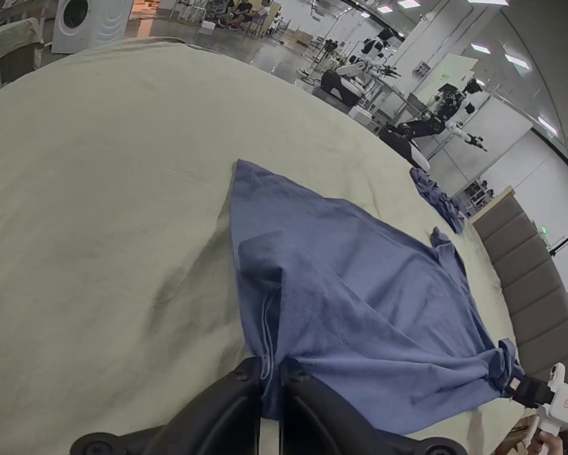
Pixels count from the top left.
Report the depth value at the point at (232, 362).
Approximately 152 millimeters.
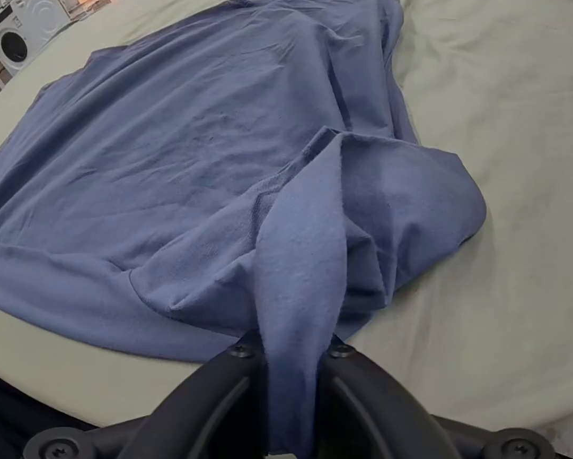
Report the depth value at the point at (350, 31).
Approximately 244 millimeters.
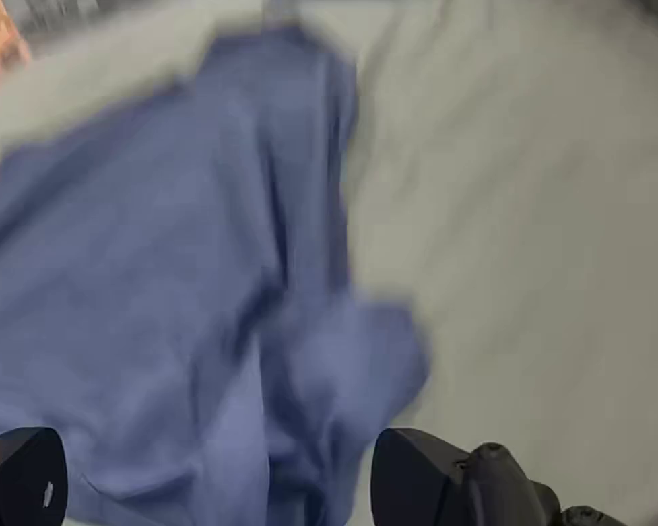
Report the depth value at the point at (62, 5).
Approximately 4285 millimeters.
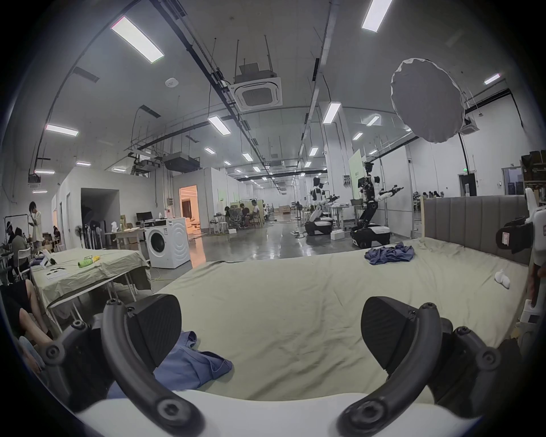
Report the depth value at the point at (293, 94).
Approximately 4826 millimeters.
